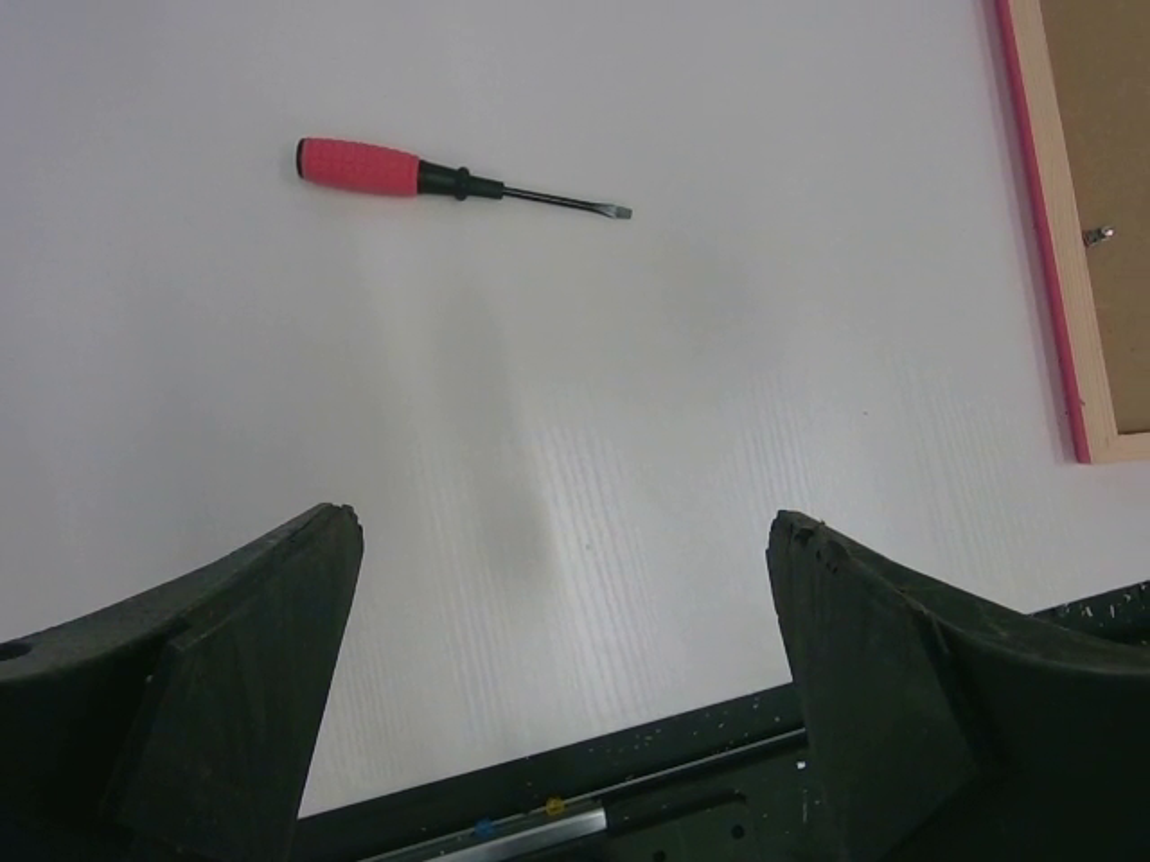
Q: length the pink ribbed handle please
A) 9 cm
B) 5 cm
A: B) 5 cm
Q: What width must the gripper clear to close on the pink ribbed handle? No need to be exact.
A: 2 cm
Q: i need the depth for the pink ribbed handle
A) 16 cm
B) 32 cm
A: B) 32 cm
